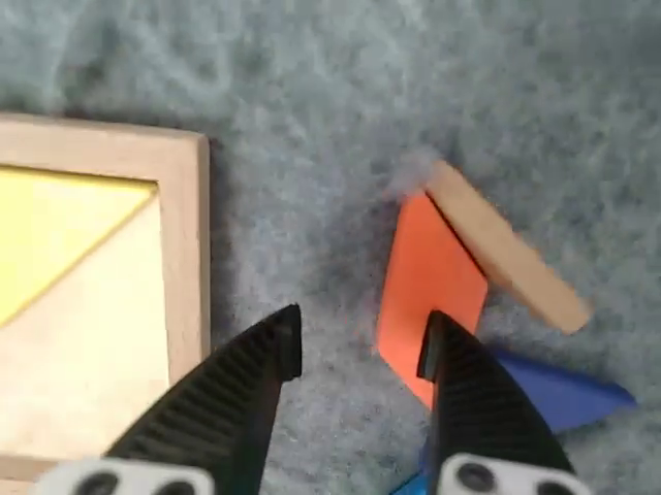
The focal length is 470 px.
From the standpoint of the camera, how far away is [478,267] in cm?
12.1

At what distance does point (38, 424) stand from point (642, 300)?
0.178 m

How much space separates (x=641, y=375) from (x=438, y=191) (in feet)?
0.275

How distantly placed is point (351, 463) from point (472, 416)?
78 millimetres

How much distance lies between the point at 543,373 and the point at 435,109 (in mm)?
77

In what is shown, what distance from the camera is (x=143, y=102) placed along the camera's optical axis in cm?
10.6

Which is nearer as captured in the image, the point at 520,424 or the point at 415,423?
the point at 520,424

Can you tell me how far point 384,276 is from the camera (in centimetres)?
12.3

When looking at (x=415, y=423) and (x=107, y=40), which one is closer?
(x=107, y=40)

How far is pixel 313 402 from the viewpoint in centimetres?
14.3

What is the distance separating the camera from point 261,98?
105mm

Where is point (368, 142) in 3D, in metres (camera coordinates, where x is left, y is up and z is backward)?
(-0.010, 0.023, -0.108)

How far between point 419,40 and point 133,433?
3.71 inches

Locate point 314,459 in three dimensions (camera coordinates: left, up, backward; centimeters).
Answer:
(0.3, -7.1, -15.3)

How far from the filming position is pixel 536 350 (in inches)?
5.17

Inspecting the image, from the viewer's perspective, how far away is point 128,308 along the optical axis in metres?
0.126

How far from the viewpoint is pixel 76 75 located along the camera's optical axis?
10.4 cm

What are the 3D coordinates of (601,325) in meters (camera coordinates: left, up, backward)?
(-0.075, -0.022, -0.127)

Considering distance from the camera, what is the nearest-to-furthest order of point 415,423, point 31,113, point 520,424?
1. point 520,424
2. point 31,113
3. point 415,423

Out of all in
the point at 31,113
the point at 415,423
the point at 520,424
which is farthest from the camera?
the point at 415,423

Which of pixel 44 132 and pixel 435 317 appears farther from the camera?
pixel 435 317

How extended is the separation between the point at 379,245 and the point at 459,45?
1.94 inches

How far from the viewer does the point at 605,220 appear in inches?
4.50
